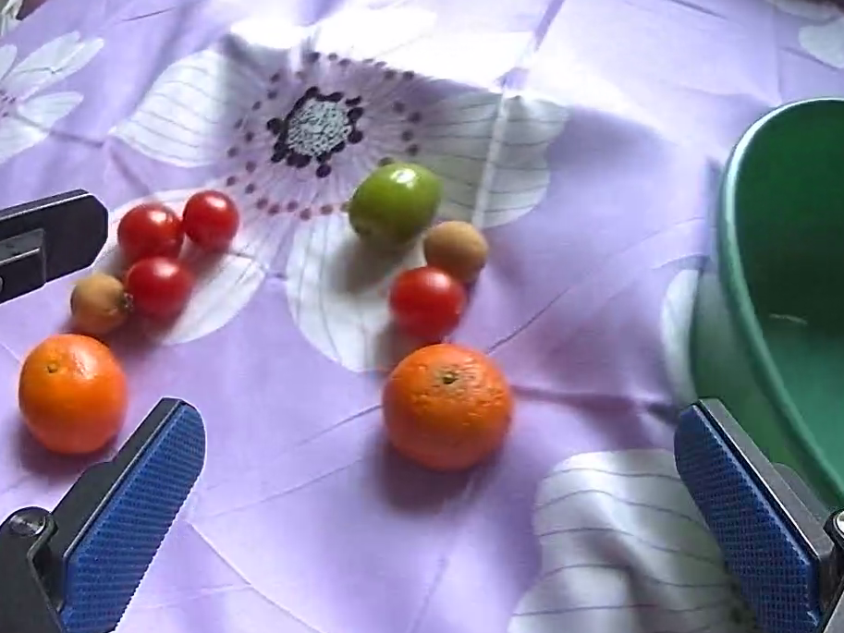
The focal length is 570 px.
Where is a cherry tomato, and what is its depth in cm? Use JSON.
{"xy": [425, 298], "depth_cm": 20.5}
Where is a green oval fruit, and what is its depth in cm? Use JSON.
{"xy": [395, 202], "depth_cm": 22.8}
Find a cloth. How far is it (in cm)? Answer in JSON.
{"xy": [343, 624], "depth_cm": 13.5}
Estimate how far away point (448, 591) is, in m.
0.14
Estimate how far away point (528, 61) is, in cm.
29.1
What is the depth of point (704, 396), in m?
0.16
